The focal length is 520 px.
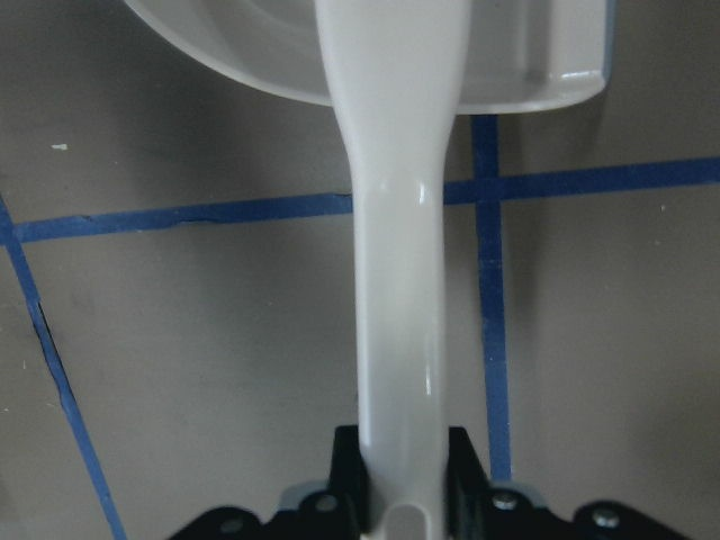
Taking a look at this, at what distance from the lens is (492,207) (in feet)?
0.70

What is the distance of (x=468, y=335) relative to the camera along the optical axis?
23.7 centimetres

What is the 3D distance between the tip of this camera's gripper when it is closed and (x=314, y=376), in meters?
0.11

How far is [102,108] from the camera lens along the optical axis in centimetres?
23.2

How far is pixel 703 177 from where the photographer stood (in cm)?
19.5

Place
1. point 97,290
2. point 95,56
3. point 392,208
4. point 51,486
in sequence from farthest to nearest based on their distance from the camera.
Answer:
point 51,486 > point 97,290 > point 95,56 > point 392,208

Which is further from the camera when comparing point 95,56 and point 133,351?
point 133,351

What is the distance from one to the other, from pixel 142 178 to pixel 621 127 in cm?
20.4

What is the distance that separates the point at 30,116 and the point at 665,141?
0.27m

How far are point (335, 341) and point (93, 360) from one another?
139 millimetres

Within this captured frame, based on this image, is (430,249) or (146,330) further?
(146,330)

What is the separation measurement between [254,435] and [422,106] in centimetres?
21.3

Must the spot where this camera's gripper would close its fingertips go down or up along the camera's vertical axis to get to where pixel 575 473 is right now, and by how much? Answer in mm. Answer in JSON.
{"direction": "down", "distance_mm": 40}

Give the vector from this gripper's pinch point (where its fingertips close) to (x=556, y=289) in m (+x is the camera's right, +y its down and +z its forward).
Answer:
(0.070, -0.050, 0.061)

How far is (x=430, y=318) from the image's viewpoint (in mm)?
133

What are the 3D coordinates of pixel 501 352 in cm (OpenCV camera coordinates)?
(6.3, 3.7, 23.7)

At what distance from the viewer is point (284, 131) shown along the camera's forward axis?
0.722 ft

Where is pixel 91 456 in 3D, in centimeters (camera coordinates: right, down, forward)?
(-16.2, 11.1, 31.3)

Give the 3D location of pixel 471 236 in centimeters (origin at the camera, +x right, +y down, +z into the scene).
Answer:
(4.7, -1.5, 22.0)

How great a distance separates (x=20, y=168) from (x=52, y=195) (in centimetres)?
1.9

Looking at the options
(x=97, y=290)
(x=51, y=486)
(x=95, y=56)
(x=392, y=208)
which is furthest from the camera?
(x=51, y=486)

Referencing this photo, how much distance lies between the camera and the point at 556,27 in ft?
0.59

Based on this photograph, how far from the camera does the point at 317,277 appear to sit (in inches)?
9.50

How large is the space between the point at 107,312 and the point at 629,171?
9.97 inches

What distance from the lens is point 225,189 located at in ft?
0.77

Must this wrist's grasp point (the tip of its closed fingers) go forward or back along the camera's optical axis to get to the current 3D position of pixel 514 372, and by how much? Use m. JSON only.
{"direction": "forward", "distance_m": 0.079}

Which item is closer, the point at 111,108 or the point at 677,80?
the point at 677,80
